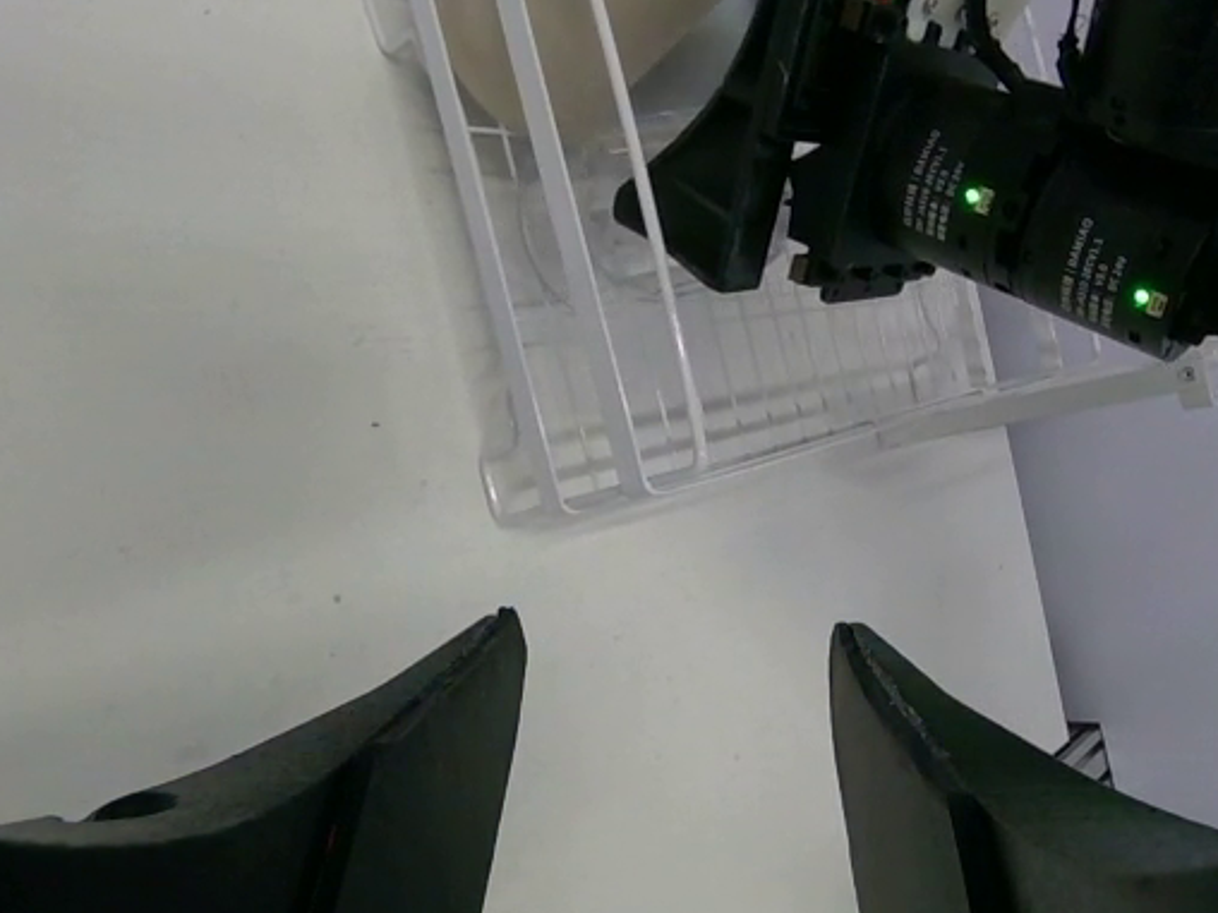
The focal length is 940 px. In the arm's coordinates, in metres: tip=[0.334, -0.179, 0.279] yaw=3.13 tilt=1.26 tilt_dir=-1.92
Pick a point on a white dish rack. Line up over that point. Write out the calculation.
White dish rack: pixel (653, 389)
Going straight down, the gripper lands at: (173, 695)
Gap right in the image ≈ 0.218 m
Gap up in the image ≈ 0.179 m
Image right, in the arm's axes = (cos(yaw), sin(yaw)) = (cos(3.13), sin(3.13)) = (-1.000, 0.012)
Image up, in the arm's axes = (-sin(yaw), cos(yaw)) = (-0.012, -1.000)
Move = gap right × image right + gap up × image up = 0.218 × (-1.000, 0.012) + 0.179 × (-0.012, -1.000) = (-0.220, -0.176) m
New position = tip + move = (0.334, -0.179) + (-0.220, -0.176) = (0.114, -0.355) m
Distance to move = √((-0.220)² + (-0.176)²) = 0.282 m
Lined up already (within 0.02 m)? 0.282 ≥ 0.02, so no
